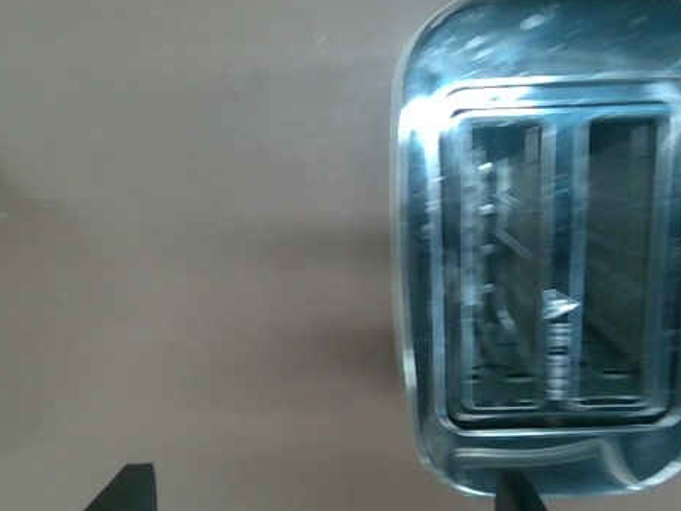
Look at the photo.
Tell me how far into the scene the point at (x=538, y=209) sits, measured from the camera. In inches, please. Answer in JSON. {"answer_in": 10.5}
What's farther from the viewpoint: the point at (x=264, y=508) or the point at (x=333, y=18)? Answer in JSON. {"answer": "point at (x=264, y=508)"}
Check if the point at (x=567, y=401) is closer to camera than the point at (x=195, y=459). Answer in JSON. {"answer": true}
How far apart, point to point, are the point at (x=264, y=508) and the point at (x=11, y=170)? In inches, please. Answer in JSON. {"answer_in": 14.0}
How far is it from the point at (x=567, y=401) over to the point at (x=429, y=297)? In inches, please. Answer in JSON. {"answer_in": 3.4}
What is the distance between the camera and the point at (x=429, y=297)? In inches, please. Answer in JSON. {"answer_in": 10.8}
